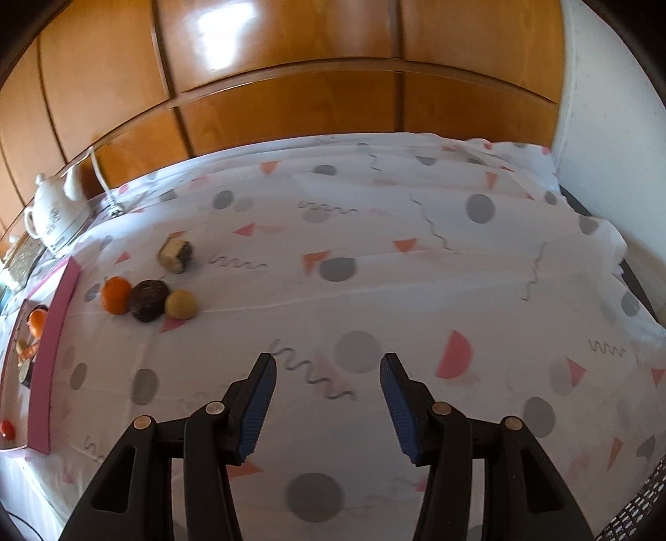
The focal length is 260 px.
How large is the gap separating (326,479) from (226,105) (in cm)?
49.6

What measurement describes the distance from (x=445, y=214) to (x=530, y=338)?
14.4 centimetres

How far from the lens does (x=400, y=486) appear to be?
0.339ft

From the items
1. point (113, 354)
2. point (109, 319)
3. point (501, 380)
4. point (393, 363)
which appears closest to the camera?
point (393, 363)

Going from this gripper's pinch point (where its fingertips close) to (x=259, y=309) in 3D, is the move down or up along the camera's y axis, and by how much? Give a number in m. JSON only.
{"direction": "up", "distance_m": 0.022}

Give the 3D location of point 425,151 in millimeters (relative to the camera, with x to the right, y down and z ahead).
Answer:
(161, -226, 351)

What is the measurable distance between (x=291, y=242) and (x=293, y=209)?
2.45 inches

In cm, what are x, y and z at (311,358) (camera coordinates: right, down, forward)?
(-0.9, 4.5, 16.3)

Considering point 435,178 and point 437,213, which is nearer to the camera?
point 437,213

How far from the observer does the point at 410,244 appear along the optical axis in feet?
0.742

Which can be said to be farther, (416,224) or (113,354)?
(416,224)

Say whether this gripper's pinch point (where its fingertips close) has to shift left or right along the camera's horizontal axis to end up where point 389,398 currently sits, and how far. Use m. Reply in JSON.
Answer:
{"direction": "right", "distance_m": 0.026}

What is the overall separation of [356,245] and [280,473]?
19.1cm

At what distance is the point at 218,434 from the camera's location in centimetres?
6.5

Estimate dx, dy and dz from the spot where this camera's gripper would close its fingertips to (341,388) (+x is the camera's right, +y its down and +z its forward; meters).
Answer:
(0.008, 0.023, 0.018)

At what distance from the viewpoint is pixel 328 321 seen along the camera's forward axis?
18.0 cm

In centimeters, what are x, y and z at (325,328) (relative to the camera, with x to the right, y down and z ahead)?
(-0.1, 2.6, 17.7)

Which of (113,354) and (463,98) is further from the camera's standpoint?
(463,98)

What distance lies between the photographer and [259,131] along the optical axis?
1.216 ft

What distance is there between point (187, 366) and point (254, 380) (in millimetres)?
103

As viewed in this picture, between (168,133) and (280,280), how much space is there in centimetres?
40.8

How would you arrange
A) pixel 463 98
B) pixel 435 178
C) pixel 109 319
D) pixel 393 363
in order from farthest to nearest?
pixel 463 98 > pixel 435 178 > pixel 109 319 > pixel 393 363

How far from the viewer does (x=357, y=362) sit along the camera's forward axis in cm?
15.8

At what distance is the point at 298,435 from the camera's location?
0.422ft

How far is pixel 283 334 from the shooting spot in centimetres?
17.7

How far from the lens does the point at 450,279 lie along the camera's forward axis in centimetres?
19.3

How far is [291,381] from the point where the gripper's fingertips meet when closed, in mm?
39
